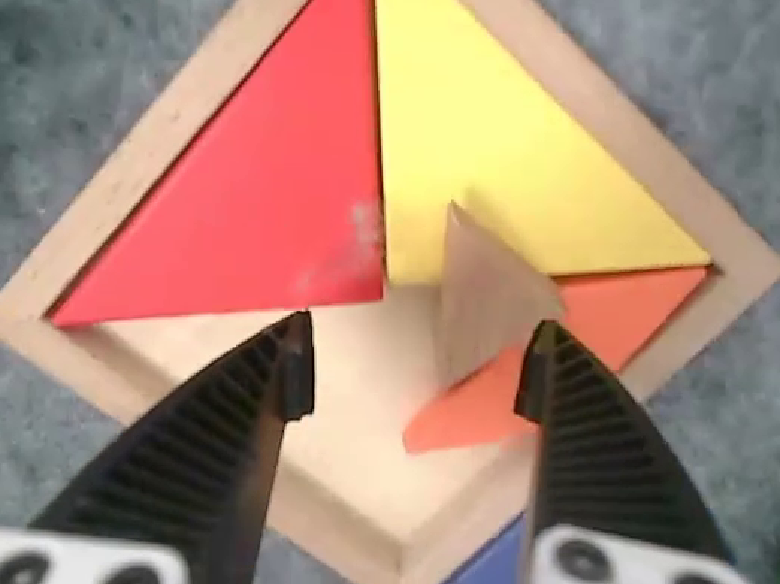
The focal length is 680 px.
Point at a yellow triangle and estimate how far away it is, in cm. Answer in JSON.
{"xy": [477, 136], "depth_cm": 13.4}
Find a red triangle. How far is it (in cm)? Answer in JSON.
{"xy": [260, 220], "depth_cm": 13.7}
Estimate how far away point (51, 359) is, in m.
0.144
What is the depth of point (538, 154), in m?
0.135
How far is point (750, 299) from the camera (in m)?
0.148
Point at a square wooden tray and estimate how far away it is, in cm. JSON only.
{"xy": [387, 514], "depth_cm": 16.6}
